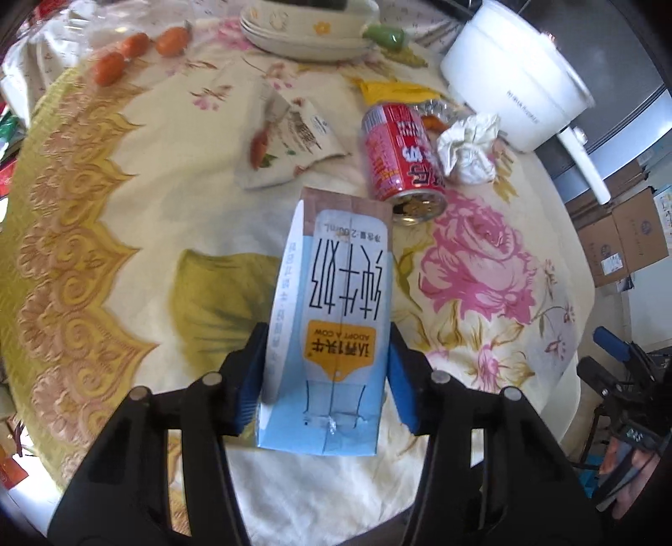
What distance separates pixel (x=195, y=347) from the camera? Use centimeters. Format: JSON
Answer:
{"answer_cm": 12.5}
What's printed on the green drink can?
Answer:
The can is red rather than green, and it has white Chinese characters on it.
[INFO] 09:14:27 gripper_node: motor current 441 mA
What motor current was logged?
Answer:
The logged motor current was 441 mA.
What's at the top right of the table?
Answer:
A white pot with a handle
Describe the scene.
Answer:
A black gripper holds a carton over a table with a floral cloth. A drink can, snack packaging, a crumpled tissue, a white pot, dishes and some small orange fruits or vegetables are on the table. Cardboard boxes and another gripper device are visible at the right.
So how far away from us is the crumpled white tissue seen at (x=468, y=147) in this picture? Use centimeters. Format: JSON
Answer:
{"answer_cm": 15.8}
